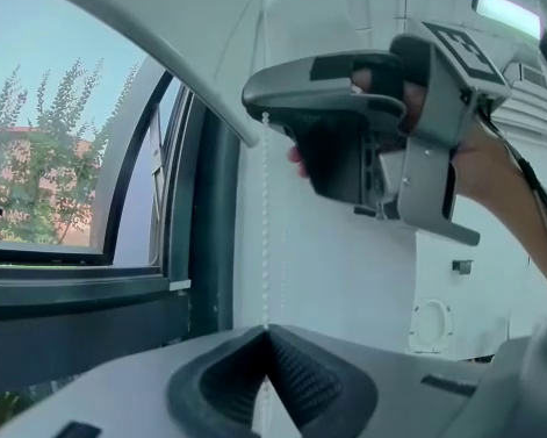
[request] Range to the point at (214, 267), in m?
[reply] About 0.210 metres.
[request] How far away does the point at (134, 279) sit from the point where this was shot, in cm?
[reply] About 13.8 centimetres.
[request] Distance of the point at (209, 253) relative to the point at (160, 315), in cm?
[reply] About 10.1 centimetres.
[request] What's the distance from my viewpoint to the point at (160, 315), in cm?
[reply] About 16.9 centimetres.
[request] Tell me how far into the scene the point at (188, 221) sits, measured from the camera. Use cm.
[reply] About 21.2 centimetres.
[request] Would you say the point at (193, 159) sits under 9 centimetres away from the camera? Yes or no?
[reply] No.
